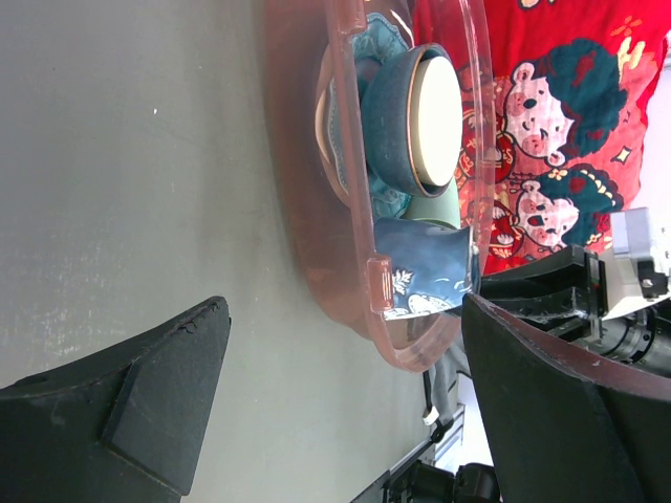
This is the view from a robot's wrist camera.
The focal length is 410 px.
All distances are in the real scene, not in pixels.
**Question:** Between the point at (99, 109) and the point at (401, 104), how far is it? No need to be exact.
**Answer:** Roughly 22cm.

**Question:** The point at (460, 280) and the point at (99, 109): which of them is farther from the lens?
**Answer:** The point at (460, 280).

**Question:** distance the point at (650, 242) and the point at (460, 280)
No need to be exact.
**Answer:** Roughly 13cm.

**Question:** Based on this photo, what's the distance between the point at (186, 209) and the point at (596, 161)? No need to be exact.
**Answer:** Roughly 57cm.

